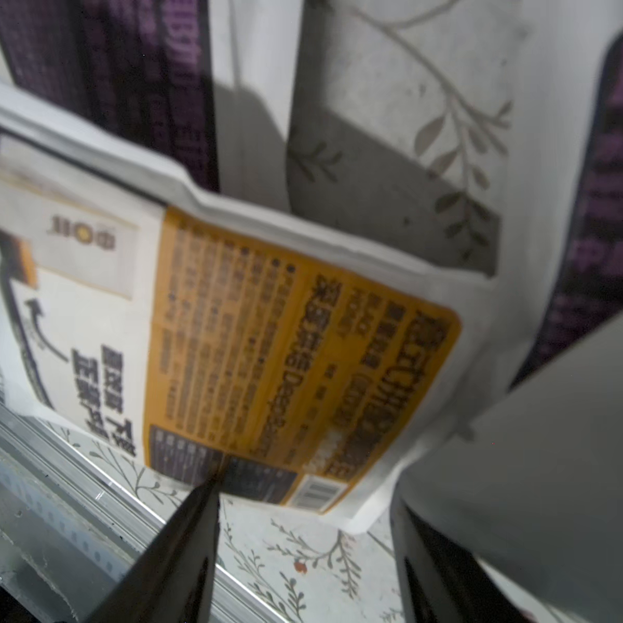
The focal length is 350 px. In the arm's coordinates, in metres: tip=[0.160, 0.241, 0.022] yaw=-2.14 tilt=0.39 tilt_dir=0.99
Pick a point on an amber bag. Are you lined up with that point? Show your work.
Amber bag: at (258, 344)
Where the gripper would land: (311, 504)
Gap right in the picture ~ -0.007 m
Gap up in the picture ~ 0.051 m
Picture right, in the arm's axes = (cos(yaw), sin(yaw)) = (cos(-2.14), sin(-2.14)) = (-0.539, -0.842)
Picture up, in the arm's axes = (-sin(yaw), cos(yaw)) = (0.842, -0.539)
Move = gap right * picture right + gap up * picture up = -0.007 * (-0.539, -0.842) + 0.051 * (0.842, -0.539) = (0.047, -0.022) m
New position = tip + move = (0.160, 0.241) + (0.047, -0.022) = (0.207, 0.219) m
Distance to move = sqrt(0.047**2 + (-0.022)**2) = 0.052 m
Lined up (within 0.02 m)? 0.052 >= 0.02, so no
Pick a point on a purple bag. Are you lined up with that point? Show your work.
Purple bag: at (128, 70)
Where the gripper would land: (311, 504)
Gap right in the picture ~ -0.038 m
Gap up in the picture ~ 0.095 m
Picture right, in the arm's axes = (cos(yaw), sin(yaw)) = (cos(-2.14), sin(-2.14)) = (-0.539, -0.842)
Picture up, in the arm's axes = (-sin(yaw), cos(yaw)) = (0.842, -0.539)
Move = gap right * picture right + gap up * picture up = -0.038 * (-0.539, -0.842) + 0.095 * (0.842, -0.539) = (0.100, -0.019) m
New position = tip + move = (0.160, 0.241) + (0.100, -0.019) = (0.260, 0.222) m
Distance to move = sqrt(0.100**2 + (-0.019)**2) = 0.102 m
Lined up (within 0.02 m)? 0.102 >= 0.02, so no
